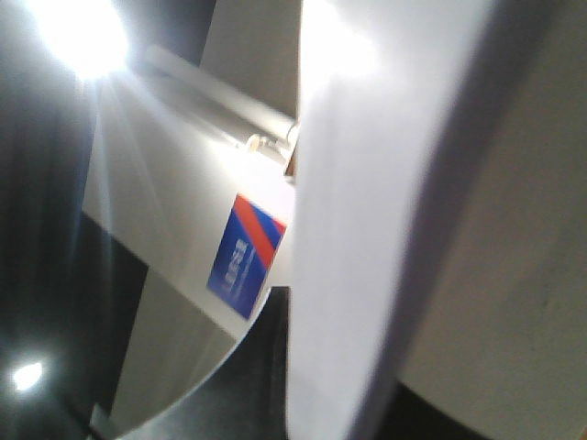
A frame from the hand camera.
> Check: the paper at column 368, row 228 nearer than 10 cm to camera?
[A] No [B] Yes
B
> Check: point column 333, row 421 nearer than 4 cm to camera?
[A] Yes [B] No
B
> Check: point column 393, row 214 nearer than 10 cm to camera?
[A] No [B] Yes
B
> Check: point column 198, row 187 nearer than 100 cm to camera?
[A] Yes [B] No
B
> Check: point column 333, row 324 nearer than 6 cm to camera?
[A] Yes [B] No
B
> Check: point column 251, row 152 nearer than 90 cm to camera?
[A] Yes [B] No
B
